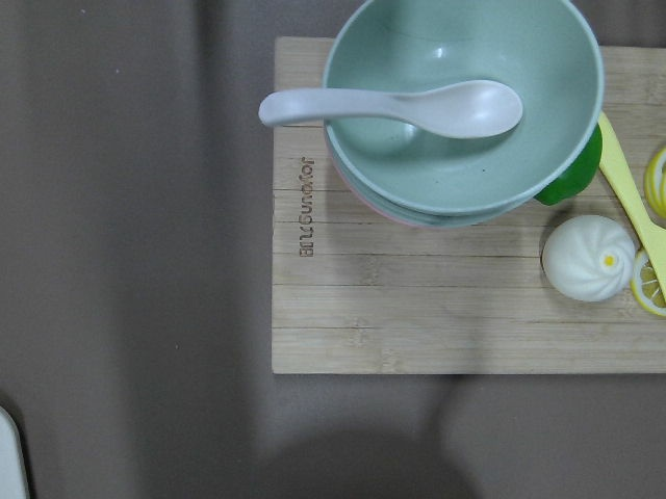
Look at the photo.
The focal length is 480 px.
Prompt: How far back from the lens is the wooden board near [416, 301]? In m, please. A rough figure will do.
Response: 0.35 meters.

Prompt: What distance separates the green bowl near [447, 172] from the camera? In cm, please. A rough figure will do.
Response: 28 centimeters.

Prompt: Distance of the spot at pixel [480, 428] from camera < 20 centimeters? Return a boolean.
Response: False

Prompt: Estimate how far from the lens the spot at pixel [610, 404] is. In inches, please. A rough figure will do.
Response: 14 inches.

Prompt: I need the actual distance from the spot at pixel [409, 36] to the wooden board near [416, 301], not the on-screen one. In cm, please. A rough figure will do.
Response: 18 centimeters.

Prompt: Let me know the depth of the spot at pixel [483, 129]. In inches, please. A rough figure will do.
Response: 11 inches.

